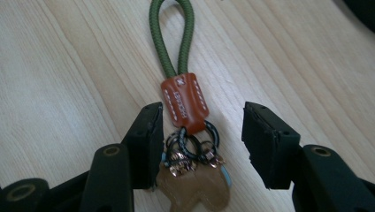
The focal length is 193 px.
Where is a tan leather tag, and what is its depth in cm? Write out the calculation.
Location: (194, 189)
Edge pixels: (158, 188), (230, 188)
Size in pixels = 230 - 158 = 72 px
Physical size ~ 4.7 cm
Depth = focal length * physical size / size in pixels = 193 * 4.7 / 72 = 12.6 cm
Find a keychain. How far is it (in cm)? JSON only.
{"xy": [185, 133], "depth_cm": 12.6}
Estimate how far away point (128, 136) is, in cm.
7.1
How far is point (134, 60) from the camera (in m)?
0.141
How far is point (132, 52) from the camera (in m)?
0.142
